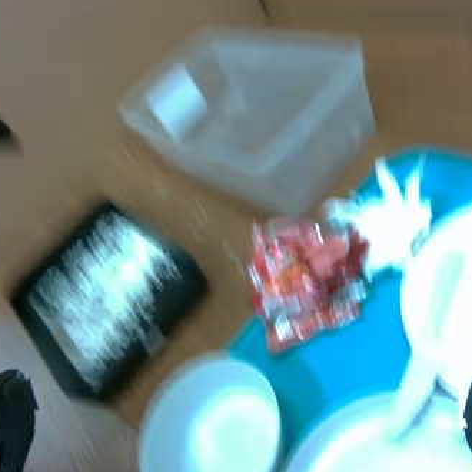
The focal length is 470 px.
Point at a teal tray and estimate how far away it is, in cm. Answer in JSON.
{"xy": [346, 366], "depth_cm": 38.2}
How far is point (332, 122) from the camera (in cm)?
48.5
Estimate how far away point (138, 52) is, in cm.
81.6
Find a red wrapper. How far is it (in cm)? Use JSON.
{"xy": [305, 262], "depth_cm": 42.7}
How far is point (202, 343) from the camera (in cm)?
46.7
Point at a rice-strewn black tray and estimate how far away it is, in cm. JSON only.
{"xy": [105, 298], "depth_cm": 57.2}
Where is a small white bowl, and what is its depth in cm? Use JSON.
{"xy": [210, 435], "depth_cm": 39.2}
